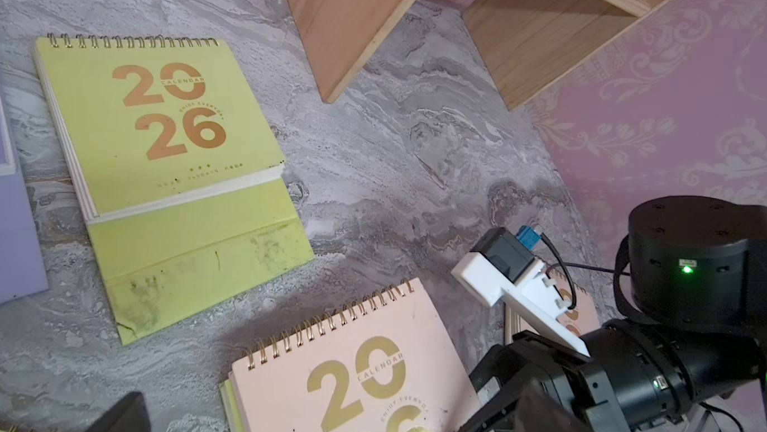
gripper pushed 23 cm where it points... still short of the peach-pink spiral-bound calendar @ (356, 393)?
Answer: nope
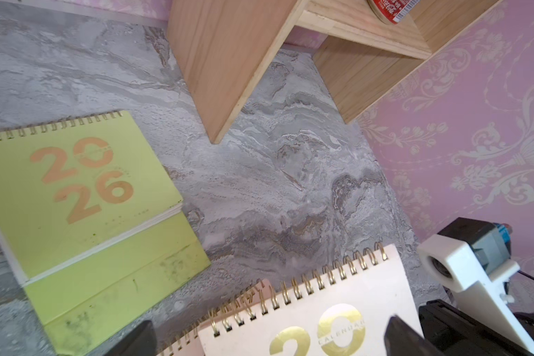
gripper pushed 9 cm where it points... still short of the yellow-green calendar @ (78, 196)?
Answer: yep
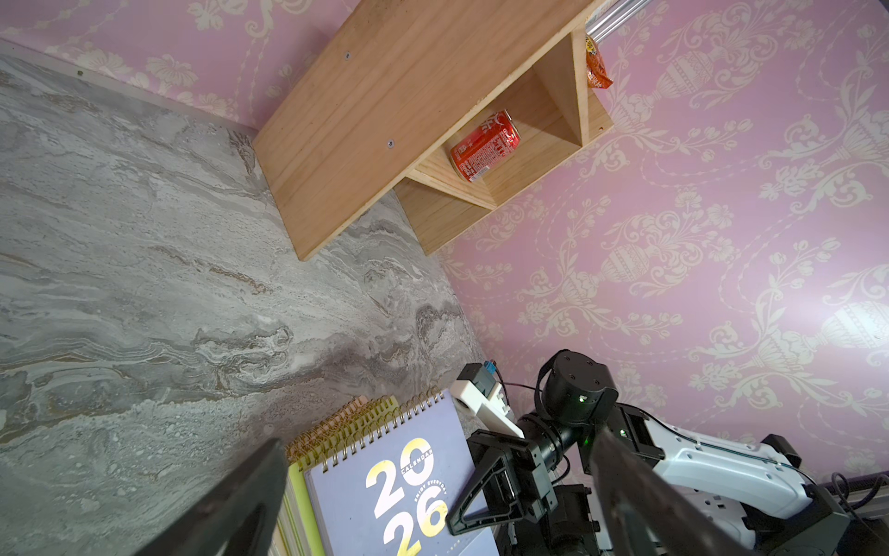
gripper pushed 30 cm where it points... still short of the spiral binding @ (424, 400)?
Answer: nope
